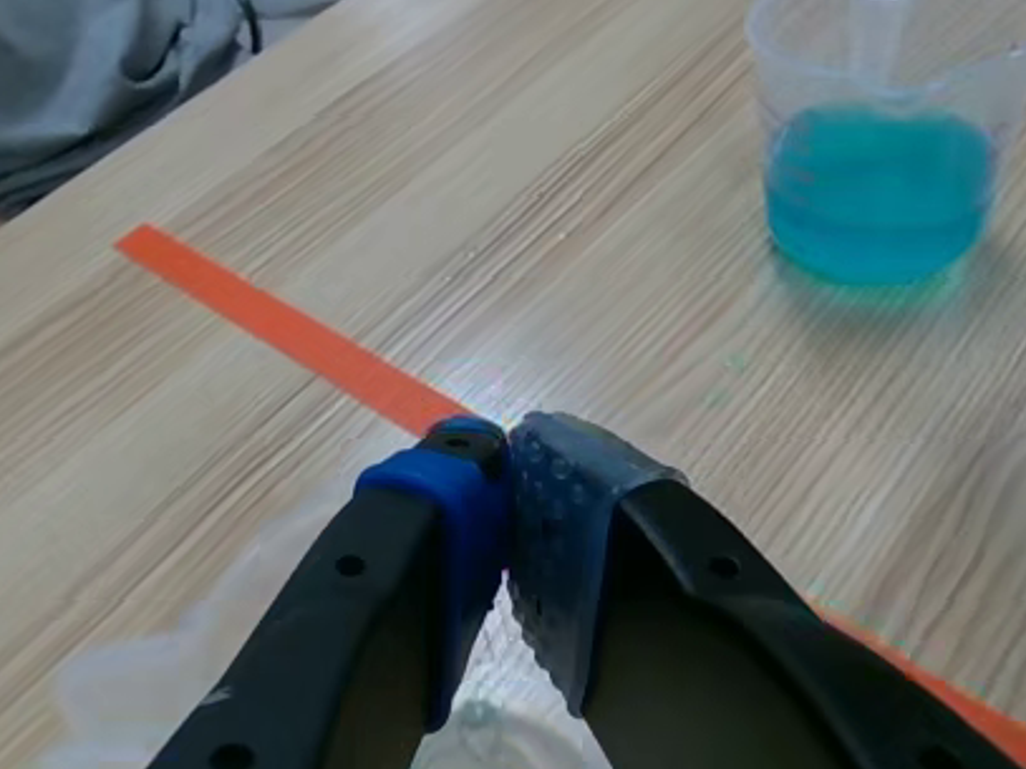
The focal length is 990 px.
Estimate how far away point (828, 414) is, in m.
0.325
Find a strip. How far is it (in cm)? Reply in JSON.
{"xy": [301, 336], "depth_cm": 38.7}
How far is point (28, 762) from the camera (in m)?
0.290
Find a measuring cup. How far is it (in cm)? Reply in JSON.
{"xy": [901, 157], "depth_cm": 30.9}
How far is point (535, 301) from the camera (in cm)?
38.0
